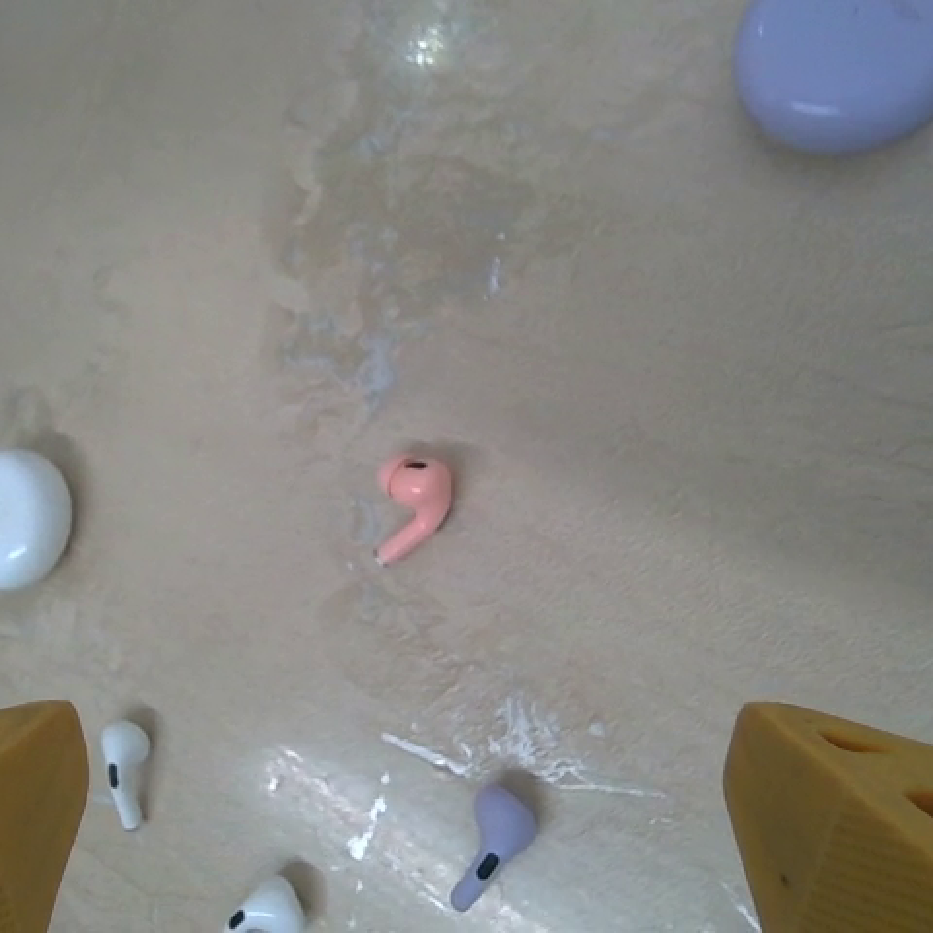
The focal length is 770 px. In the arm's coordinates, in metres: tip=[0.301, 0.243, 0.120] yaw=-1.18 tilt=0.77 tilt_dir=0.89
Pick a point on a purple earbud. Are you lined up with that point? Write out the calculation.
Purple earbud: pixel (492, 836)
Spot straight below the gripper: (588, 672)
Gap right in the picture ≈ -0.022 m
Gap up in the picture ≈ -0.037 m
Picture right, in the arm's axes = (cos(yaw), sin(yaw)) = (cos(-1.18), sin(-1.18)) = (0.381, -0.925)
Picture up, in the arm's axes = (-sin(yaw), cos(yaw)) = (0.925, 0.381)
Move = gap right * picture right + gap up * picture up = -0.022 * (0.381, -0.925) + (-0.037) * (0.925, 0.381) = (-0.043, 0.006) m
Target = tip + move = (0.301, 0.243) + (-0.043, 0.006) = (0.258, 0.249) m
Distance to move = sqrt((-0.043)^2 + 0.006^2) = 0.043 m
Lined up (within 0.02 m)? 0.043 >= 0.02, so no
